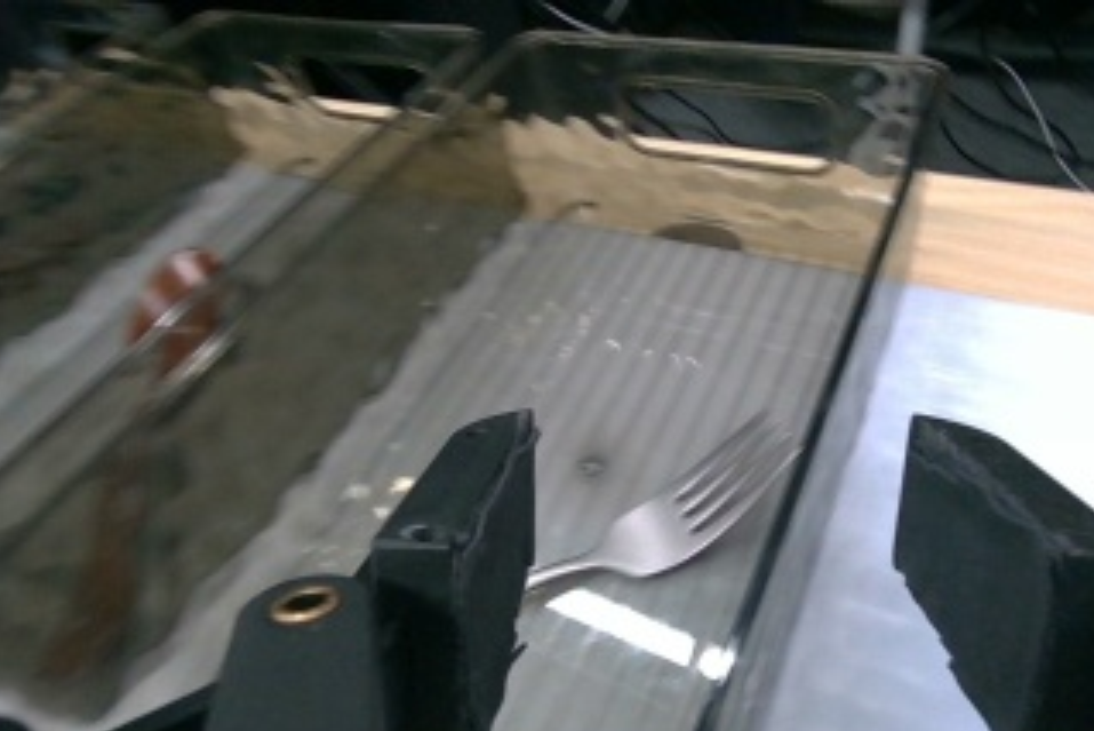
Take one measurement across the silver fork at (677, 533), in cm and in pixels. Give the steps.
Actual size ≈ 2.2 cm
Edge pixels: (653, 498), (694, 557)
Size in the image = √((694 − 653)² + (557 − 498)²) = 72 px
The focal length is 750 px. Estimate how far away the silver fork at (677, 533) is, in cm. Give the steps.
Depth = focal length × actual size / size in the image = 750 × 2.2 / 72 = 22.9 cm
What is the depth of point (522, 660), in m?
0.205
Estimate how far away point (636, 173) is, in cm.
30.2
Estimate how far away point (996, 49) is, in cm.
148.0
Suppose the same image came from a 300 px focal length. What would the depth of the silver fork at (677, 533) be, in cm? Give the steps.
Depth = focal length × actual size / size in the image = 300 × 2.2 / 72 = 9.2 cm
